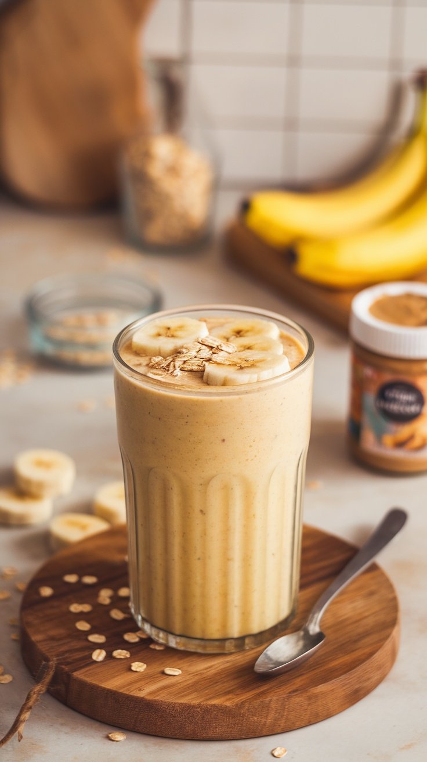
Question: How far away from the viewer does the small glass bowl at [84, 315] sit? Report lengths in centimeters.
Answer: 95.6

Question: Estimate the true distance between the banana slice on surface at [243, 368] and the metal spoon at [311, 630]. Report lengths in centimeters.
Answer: 12.2

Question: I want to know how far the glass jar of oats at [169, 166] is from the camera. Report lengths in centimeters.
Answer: 107.4

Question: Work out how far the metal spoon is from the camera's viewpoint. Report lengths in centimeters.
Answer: 60.3

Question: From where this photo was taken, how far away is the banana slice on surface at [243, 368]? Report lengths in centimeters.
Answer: 56.3

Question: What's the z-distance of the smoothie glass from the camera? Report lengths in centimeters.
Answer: 57.4

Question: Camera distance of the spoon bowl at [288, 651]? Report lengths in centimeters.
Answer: 59.0

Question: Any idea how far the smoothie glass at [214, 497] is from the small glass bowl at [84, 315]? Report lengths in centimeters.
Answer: 40.2

